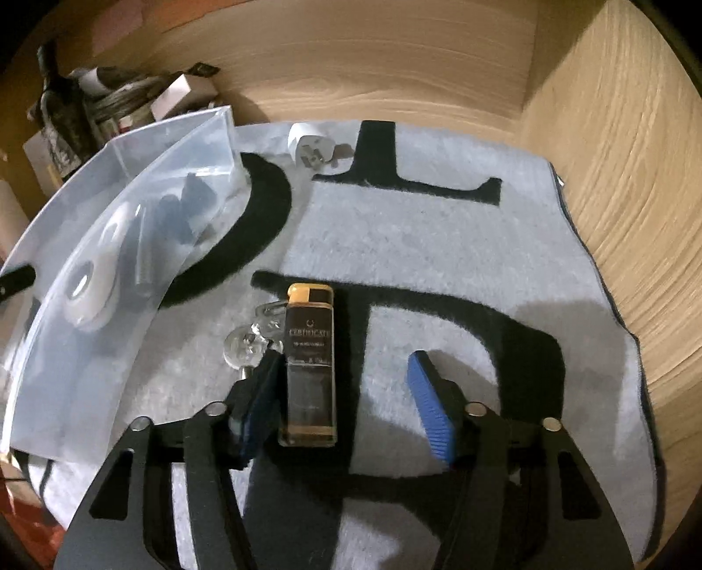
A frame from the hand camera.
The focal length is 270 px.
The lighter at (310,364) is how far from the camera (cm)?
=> about 11.1 cm
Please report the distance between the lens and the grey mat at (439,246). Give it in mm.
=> about 169 mm
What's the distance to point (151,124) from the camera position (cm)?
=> about 16.6 cm
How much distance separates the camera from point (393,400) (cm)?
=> about 11.3 cm
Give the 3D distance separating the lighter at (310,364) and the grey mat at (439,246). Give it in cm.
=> about 11.4 cm
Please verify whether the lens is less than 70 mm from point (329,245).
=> no
